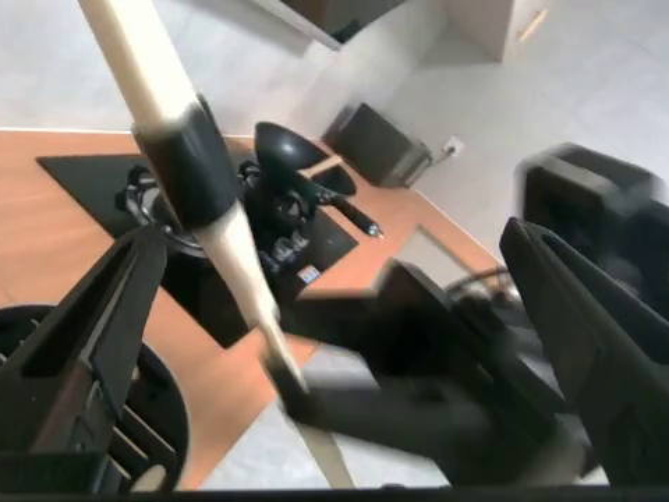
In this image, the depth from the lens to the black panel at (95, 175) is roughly 60 centimetres.
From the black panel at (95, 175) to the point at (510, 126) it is 139 centimetres.
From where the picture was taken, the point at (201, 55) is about 74 centimetres away.
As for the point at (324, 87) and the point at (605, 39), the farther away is the point at (605, 39).
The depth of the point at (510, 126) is 159 centimetres.
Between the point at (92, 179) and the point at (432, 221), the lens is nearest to the point at (92, 179).
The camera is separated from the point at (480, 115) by 162 centimetres.
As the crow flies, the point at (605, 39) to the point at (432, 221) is 74 centimetres.
